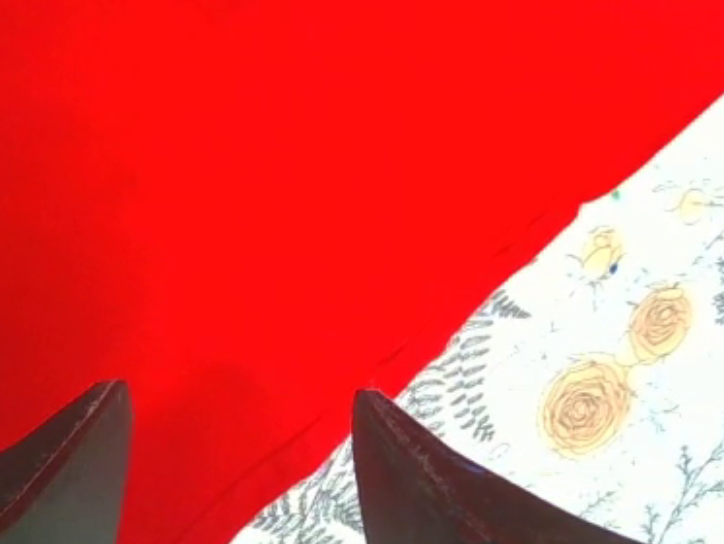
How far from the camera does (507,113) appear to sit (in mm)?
248

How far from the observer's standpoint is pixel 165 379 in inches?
8.82

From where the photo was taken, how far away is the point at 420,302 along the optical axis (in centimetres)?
25.1

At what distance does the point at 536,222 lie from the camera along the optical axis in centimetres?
26.0

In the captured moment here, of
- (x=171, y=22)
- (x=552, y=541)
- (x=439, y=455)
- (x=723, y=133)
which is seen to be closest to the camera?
(x=552, y=541)

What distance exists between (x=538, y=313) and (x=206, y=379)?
117 millimetres

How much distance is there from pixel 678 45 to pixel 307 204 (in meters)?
0.134

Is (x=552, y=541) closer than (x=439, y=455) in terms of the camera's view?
Yes

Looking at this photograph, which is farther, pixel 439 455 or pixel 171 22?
pixel 171 22

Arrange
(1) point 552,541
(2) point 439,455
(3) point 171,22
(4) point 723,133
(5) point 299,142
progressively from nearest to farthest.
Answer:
(1) point 552,541 < (2) point 439,455 < (3) point 171,22 < (5) point 299,142 < (4) point 723,133

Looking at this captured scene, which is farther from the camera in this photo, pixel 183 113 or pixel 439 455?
pixel 183 113

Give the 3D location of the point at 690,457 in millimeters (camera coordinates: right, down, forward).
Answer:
(126, 72, 313)

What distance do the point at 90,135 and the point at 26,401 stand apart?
0.079 metres

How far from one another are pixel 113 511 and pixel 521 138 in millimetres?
176

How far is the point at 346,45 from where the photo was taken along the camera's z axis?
225 mm

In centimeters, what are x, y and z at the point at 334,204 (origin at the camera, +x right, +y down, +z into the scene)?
(-0.9, -2.0, 23.3)

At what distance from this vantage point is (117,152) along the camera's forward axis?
0.676ft

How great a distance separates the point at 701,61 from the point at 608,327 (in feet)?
0.304

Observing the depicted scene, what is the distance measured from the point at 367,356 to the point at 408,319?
18mm

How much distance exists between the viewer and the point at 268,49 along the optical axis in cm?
21.6

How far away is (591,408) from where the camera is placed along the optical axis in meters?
0.290

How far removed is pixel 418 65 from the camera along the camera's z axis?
23.4 cm

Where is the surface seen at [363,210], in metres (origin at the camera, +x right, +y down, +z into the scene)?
(0.000, -0.018, 0.237)
